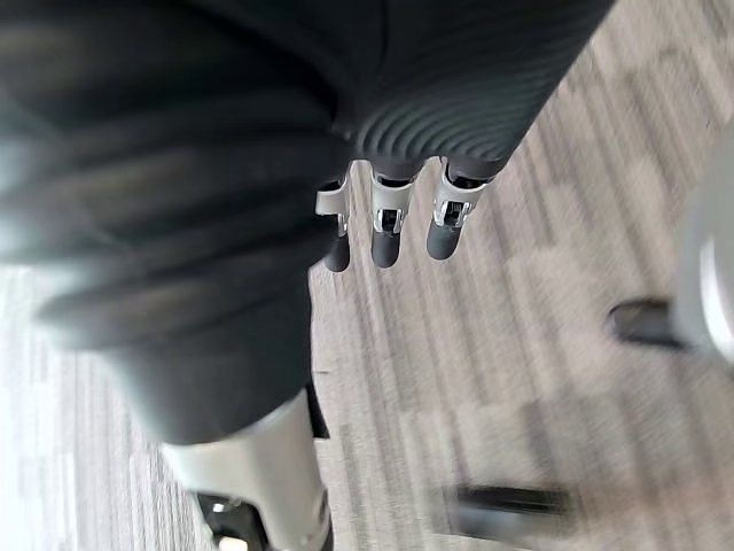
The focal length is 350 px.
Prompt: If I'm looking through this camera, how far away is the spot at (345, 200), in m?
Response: 0.141 meters

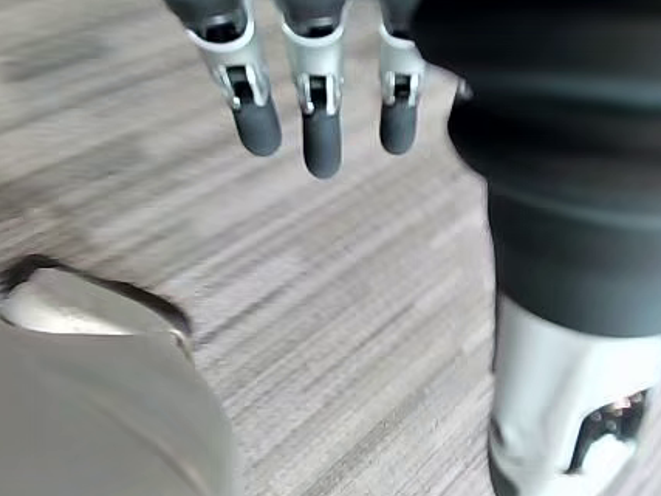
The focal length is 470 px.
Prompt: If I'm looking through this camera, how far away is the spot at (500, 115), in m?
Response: 0.061 meters

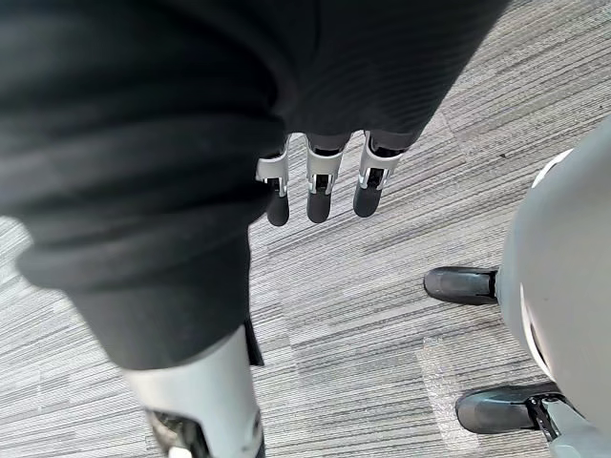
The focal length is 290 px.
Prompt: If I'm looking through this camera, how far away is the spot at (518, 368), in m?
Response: 0.484 meters

